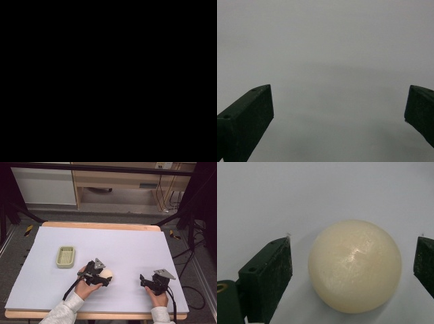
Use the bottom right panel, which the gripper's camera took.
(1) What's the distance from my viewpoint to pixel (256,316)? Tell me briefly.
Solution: Roughly 0.071m from the viewpoint.
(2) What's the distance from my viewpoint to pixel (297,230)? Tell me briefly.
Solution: Roughly 0.166m from the viewpoint.
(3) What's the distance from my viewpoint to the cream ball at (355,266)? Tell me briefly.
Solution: Roughly 0.111m from the viewpoint.
